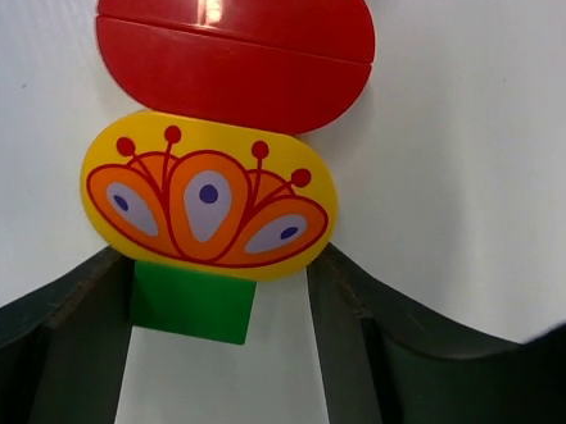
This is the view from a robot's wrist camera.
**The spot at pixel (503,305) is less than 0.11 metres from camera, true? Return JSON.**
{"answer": false}

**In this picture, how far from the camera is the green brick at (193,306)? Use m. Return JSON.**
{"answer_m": 0.127}

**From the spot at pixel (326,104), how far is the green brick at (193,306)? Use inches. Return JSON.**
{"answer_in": 2.4}

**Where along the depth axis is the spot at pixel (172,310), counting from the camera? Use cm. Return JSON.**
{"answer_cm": 12.8}

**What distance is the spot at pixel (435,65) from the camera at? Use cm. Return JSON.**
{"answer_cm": 14.2}

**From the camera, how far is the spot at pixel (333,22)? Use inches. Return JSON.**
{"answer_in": 4.3}

